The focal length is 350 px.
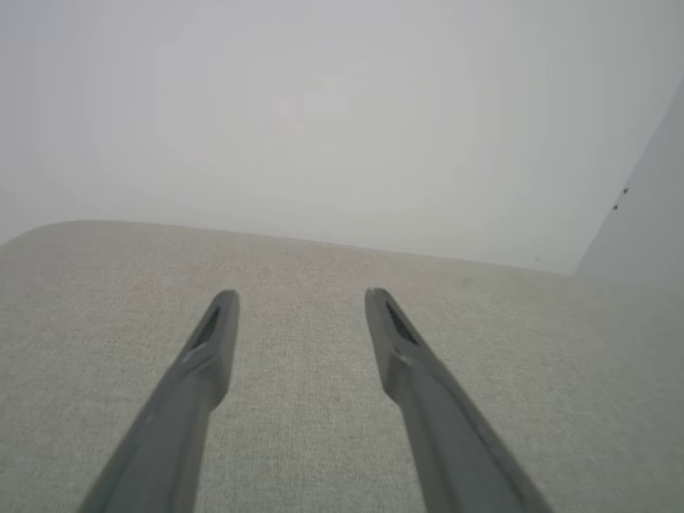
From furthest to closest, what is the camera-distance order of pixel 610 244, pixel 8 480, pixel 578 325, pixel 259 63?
pixel 610 244, pixel 259 63, pixel 578 325, pixel 8 480

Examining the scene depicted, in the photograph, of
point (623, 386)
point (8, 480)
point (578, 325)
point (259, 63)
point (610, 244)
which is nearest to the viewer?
point (8, 480)

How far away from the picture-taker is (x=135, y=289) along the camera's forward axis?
32.6 cm

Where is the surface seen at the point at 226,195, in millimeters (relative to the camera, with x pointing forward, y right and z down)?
(624, -212, -112)

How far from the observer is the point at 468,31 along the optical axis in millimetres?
564

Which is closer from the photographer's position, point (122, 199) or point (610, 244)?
point (122, 199)

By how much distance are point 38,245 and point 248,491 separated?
0.396m

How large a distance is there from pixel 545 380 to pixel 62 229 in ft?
1.926

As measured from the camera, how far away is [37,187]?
550 millimetres

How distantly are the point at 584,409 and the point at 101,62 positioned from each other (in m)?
0.732

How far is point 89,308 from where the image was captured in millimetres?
293

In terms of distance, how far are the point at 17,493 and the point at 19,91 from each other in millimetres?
600

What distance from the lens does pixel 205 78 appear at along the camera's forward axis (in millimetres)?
527

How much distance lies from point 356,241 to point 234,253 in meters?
0.331

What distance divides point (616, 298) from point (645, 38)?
472mm

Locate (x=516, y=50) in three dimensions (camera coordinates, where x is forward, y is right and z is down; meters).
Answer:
(0.594, 0.289, -0.342)

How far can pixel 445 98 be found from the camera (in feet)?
2.013

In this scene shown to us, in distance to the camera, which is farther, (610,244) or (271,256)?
(610,244)

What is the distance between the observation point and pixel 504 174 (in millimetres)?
708

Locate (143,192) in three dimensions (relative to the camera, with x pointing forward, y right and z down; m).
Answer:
(0.593, -0.358, -0.116)

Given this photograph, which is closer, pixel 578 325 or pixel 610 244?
pixel 578 325

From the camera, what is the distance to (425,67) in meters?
0.581

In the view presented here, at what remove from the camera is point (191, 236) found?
0.455m
